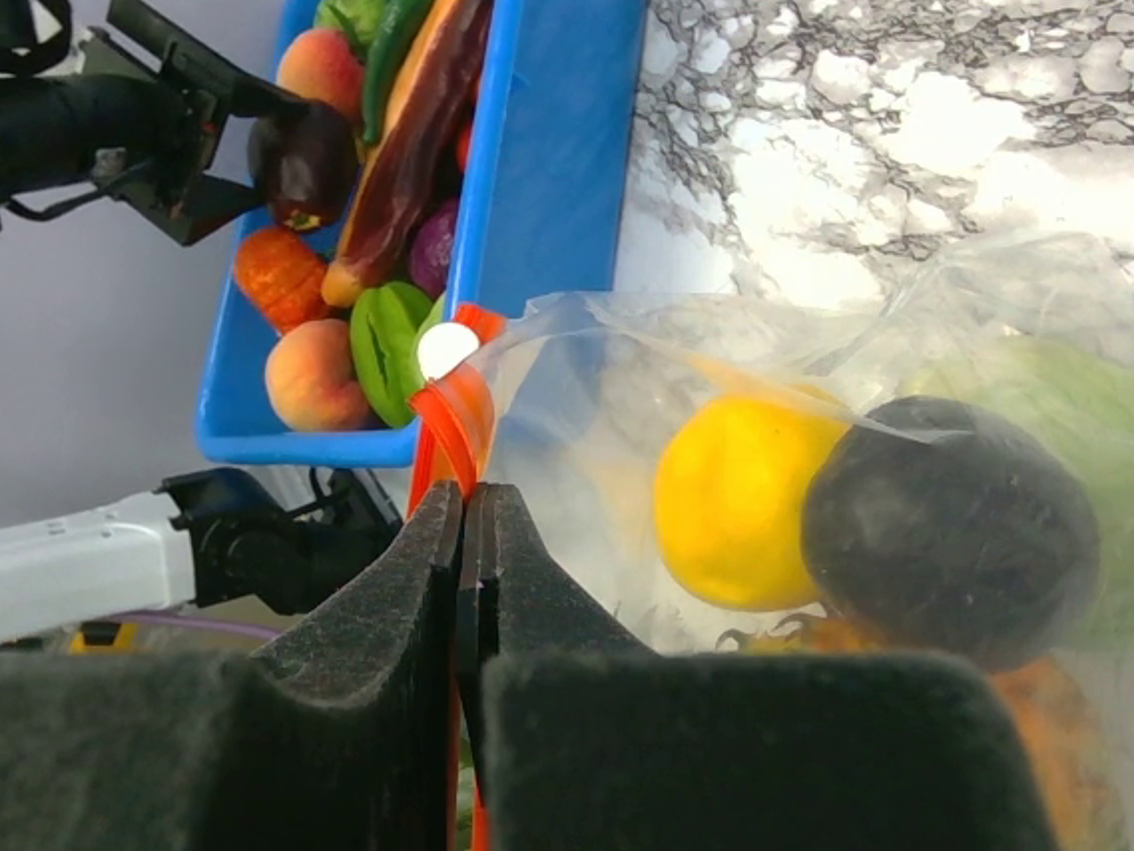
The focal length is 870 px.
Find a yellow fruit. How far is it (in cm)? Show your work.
Location: (752, 445)
Opposite edges: (723, 604), (760, 398)
Span in pixels = √((760 - 723)² + (604 - 398)²) = 209 px
Physical span ≈ 6.2 cm
Distance from the camera = focal length × physical span / span in pixels = 870 × 6.2 / 209 = 25.8 cm
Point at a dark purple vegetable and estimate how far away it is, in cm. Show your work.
Location: (305, 160)
Opposite edges: (289, 116), (327, 223)
Span in pixels = √((327 - 289)² + (223 - 116)²) = 114 px
Physical span ≈ 6.9 cm
Distance from the camera = focal length × physical span / span in pixels = 870 × 6.9 / 114 = 52.7 cm
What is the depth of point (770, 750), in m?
0.03
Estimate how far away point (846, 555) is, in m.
0.22
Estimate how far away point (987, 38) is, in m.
0.36
